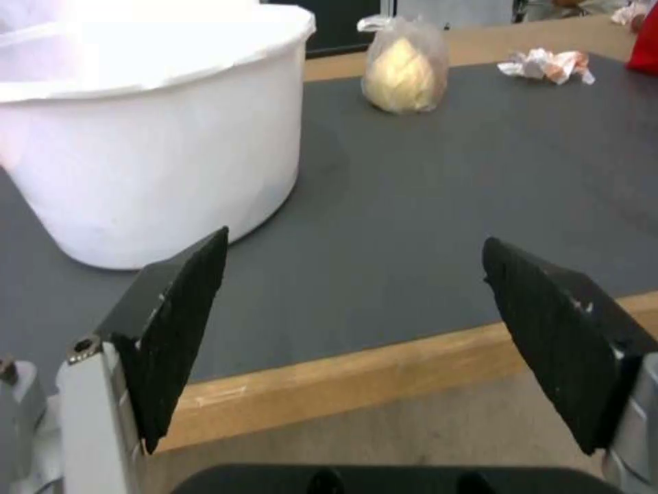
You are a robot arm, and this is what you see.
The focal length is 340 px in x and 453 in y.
Depth estimate for point 318,122, please.
a. 36.7cm
b. 68.9cm
c. 129.4cm

a

Work out how far point 131,159 is from the camera's viewpoint.
a. 16.2cm
b. 30.8cm
c. 8.5cm

a

I need to know which of point 476,362 and point 173,271 is farther from the camera.
a. point 173,271
b. point 476,362

b

Let me know the depth of point 394,111.
a. 61.5cm
b. 21.8cm
c. 36.6cm

c

Range to point 314,114?
a. 38.1cm
b. 17.5cm
c. 8.0cm

a

Please verify whether the lens is less than 20cm from point 352,123.
a. Yes
b. No

b

